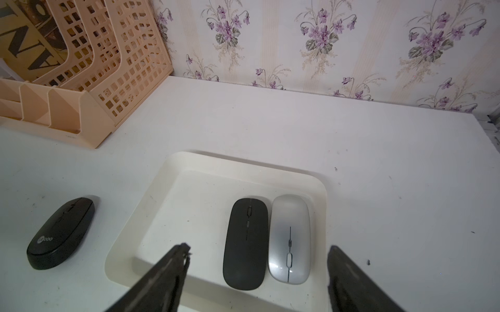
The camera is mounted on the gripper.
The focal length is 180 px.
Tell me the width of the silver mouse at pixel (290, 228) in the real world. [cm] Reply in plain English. About 5.6 cm across.
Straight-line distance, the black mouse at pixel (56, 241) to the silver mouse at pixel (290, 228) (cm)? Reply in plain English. 33.2 cm
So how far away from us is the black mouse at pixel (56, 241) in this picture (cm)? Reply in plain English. It's roughly 24.7 cm from the lens.
